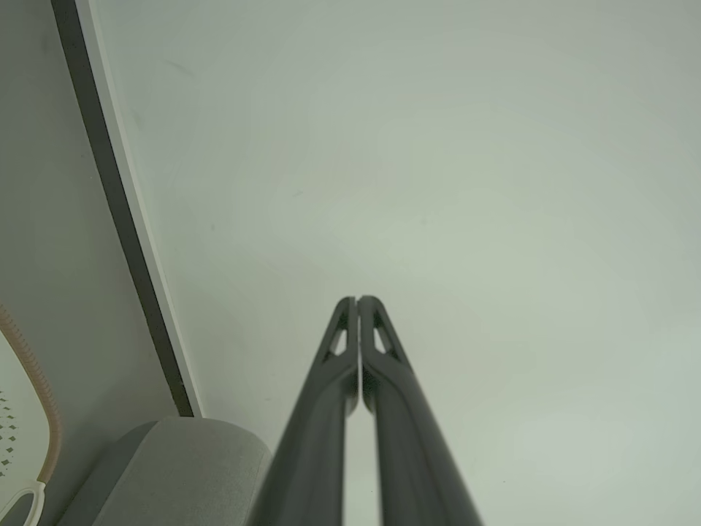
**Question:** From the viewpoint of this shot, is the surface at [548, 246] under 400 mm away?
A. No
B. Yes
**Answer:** A.

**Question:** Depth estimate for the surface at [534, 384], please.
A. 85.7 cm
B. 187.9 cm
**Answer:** A.

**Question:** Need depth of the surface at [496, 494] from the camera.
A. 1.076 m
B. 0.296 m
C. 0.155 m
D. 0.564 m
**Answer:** A.

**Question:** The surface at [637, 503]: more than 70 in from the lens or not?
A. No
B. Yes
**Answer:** A.

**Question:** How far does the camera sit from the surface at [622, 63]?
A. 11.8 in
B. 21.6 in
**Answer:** B.

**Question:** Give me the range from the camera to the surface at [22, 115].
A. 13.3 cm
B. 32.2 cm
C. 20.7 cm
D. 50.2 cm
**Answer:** D.

